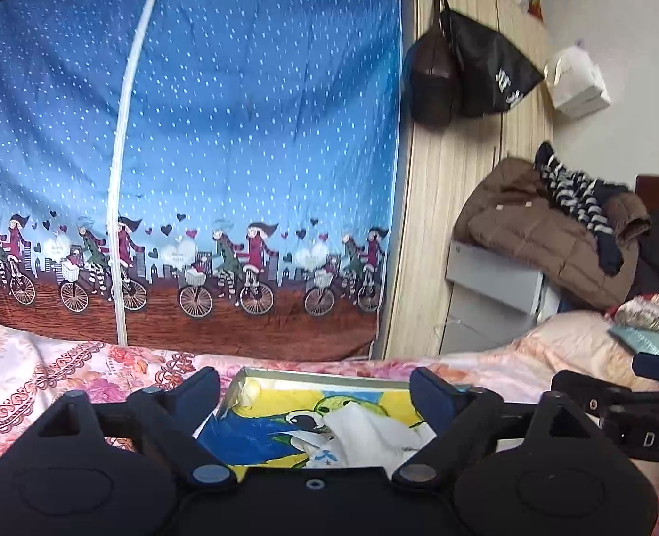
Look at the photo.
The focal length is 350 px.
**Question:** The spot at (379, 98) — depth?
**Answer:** 983 mm.

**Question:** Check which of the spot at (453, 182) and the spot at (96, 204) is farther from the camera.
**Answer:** The spot at (453, 182).

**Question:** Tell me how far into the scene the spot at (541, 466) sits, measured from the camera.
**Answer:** 52 mm.

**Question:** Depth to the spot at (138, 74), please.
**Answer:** 732 mm.

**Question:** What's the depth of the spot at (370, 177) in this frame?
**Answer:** 1021 mm.

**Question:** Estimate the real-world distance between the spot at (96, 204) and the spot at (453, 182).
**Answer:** 1071 mm.

